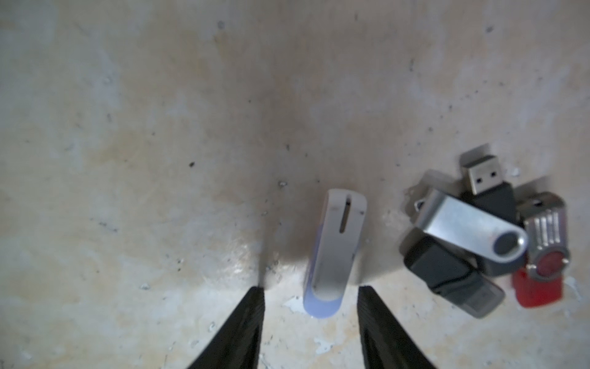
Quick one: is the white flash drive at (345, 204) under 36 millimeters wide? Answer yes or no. Yes
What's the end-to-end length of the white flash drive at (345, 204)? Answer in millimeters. 58 millimeters
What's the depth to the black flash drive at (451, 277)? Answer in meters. 0.096 meters
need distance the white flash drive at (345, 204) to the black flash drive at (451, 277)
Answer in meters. 0.061 meters
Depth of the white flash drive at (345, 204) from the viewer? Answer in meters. 0.088 meters
